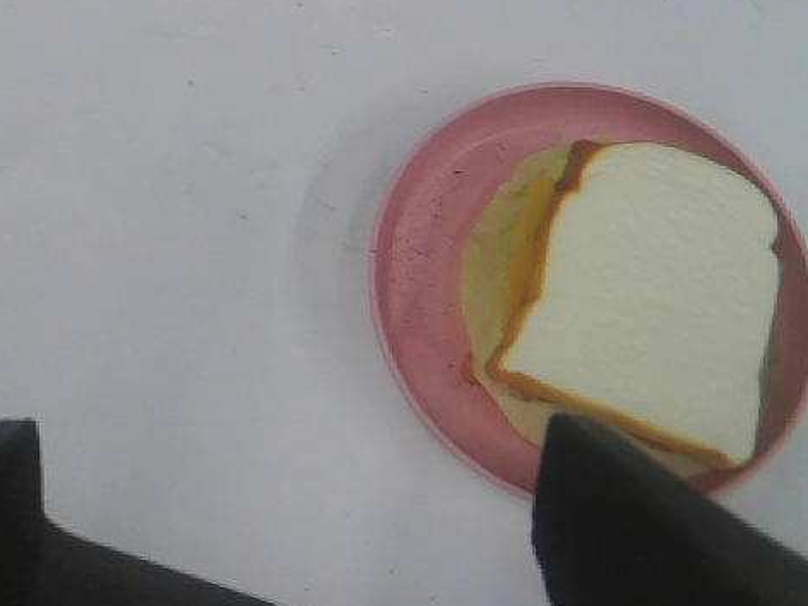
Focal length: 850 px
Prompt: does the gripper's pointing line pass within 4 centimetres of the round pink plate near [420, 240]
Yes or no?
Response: no

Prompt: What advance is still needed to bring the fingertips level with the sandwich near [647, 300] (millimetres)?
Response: 234 millimetres

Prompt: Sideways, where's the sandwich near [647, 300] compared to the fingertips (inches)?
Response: right by 6.2 inches

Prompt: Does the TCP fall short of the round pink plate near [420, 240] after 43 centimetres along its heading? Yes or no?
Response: no

